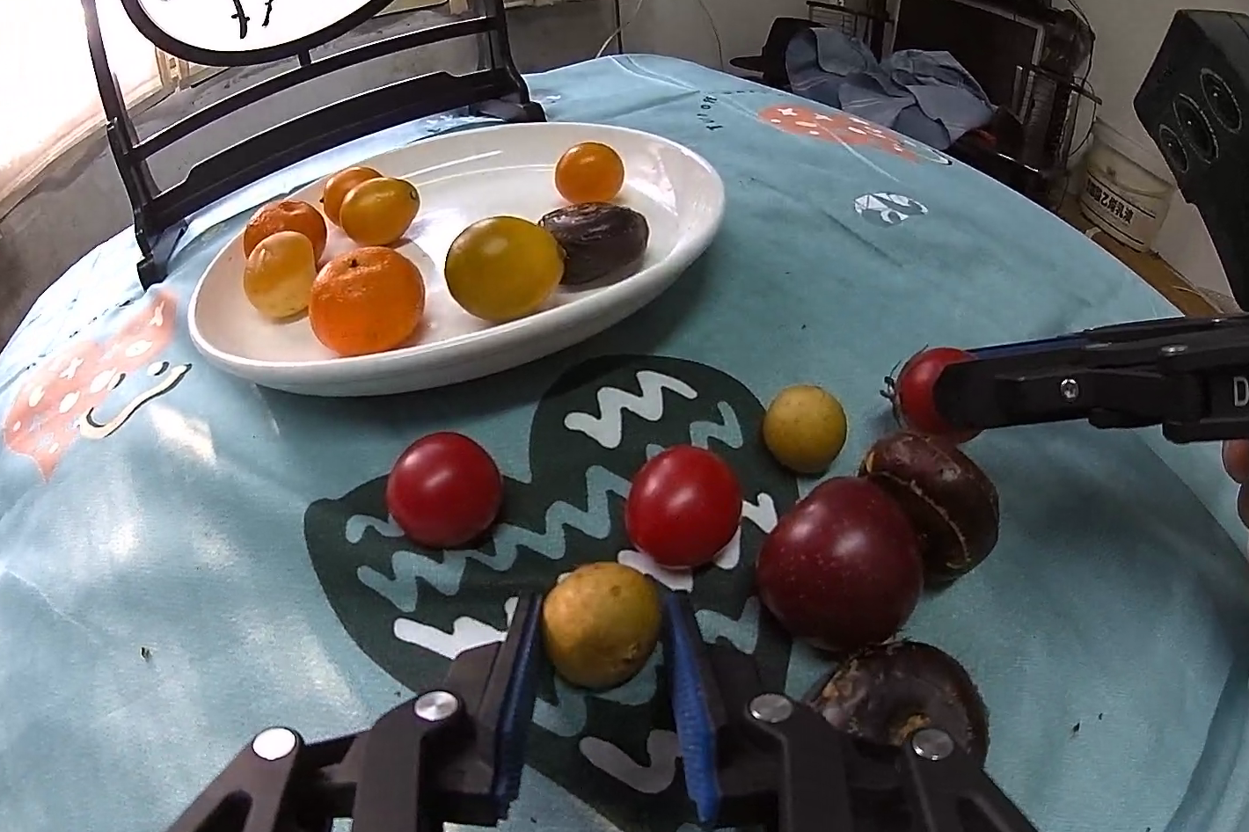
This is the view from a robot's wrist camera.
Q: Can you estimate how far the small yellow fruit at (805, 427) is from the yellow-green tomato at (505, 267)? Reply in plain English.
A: Around 4.3 inches, point to point.
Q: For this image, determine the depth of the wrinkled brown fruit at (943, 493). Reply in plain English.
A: Maybe 4.2 inches.
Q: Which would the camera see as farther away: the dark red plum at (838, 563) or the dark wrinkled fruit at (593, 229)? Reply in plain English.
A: The dark wrinkled fruit.
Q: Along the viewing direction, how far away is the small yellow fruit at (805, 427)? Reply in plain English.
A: Roughly 5.5 inches.
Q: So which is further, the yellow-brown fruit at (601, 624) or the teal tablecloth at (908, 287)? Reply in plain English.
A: The teal tablecloth is deeper.
